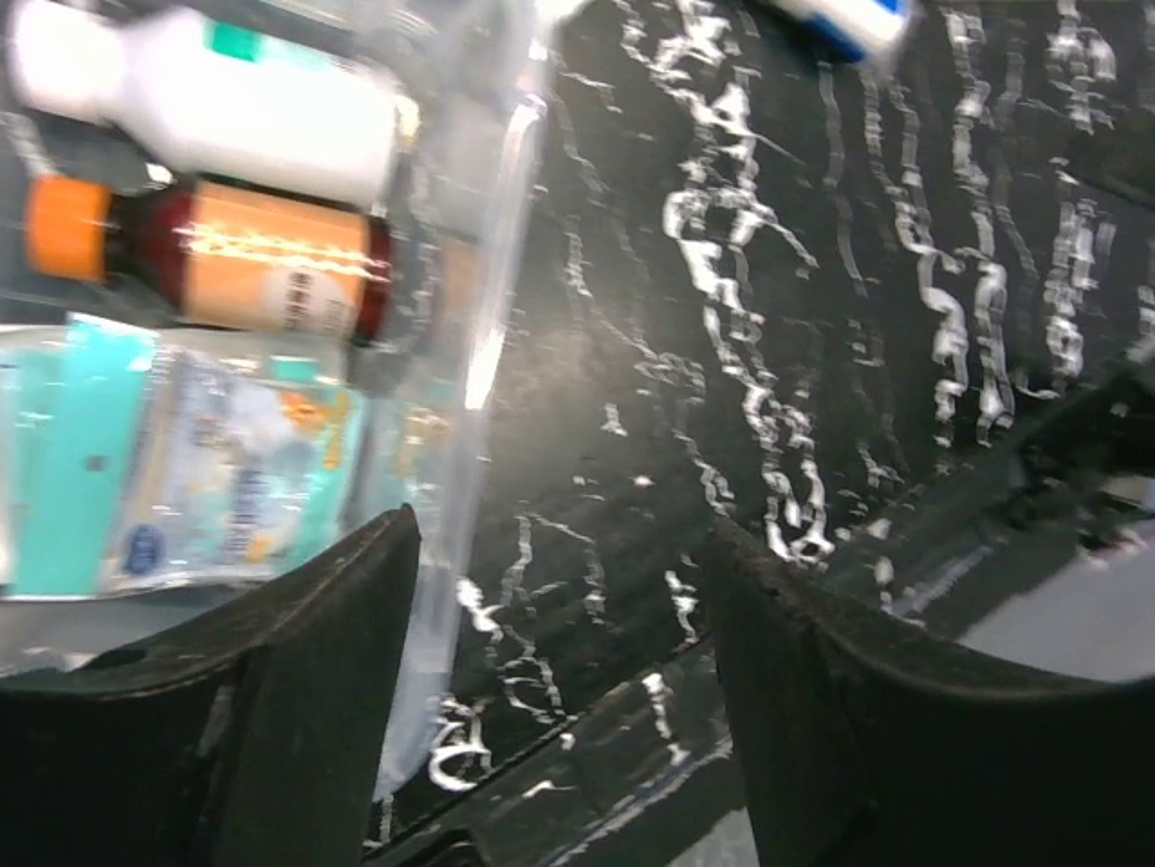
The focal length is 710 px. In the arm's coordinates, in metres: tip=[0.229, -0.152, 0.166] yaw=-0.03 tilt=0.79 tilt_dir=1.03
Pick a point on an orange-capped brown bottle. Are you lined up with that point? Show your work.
Orange-capped brown bottle: at (246, 261)
Spot straight below the gripper: (394, 417)
Gap right in the picture ~ -0.052 m
Gap up in the picture ~ 0.058 m
Picture right, in the arm's axes = (cos(yaw), sin(yaw)) = (cos(-0.03), sin(-0.03)) = (1.000, -0.030)
Picture up, in the arm's axes = (-sin(yaw), cos(yaw)) = (0.030, 1.000)
Move = gap right * picture right + gap up * picture up = -0.052 * (1.000, -0.030) + 0.058 * (0.030, 1.000) = (-0.050, 0.060) m
Target = tip + move = (0.229, -0.152) + (-0.050, 0.060) = (0.179, -0.092) m
Length of the move = sqrt((-0.050)**2 + 0.060**2) = 0.078 m
Lined up (within 0.02 m)? 0.078 >= 0.02, so no
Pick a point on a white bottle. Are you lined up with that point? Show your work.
White bottle: at (230, 100)
Spot straight below the gripper: (394, 417)
Gap right in the picture ~ -0.053 m
Gap up in the picture ~ 0.102 m
Picture right, in the arm's axes = (cos(yaw), sin(yaw)) = (cos(-0.03), sin(-0.03)) = (1.000, -0.030)
Picture up, in the arm's axes = (-sin(yaw), cos(yaw)) = (0.030, 1.000)
Move = gap right * picture right + gap up * picture up = -0.053 * (1.000, -0.030) + 0.102 * (0.030, 1.000) = (-0.050, 0.104) m
Target = tip + move = (0.229, -0.152) + (-0.050, 0.104) = (0.179, -0.048) m
Length of the move = sqrt((-0.050)**2 + 0.104**2) = 0.115 m
Lined up (within 0.02 m)? 0.115 >= 0.02, so no
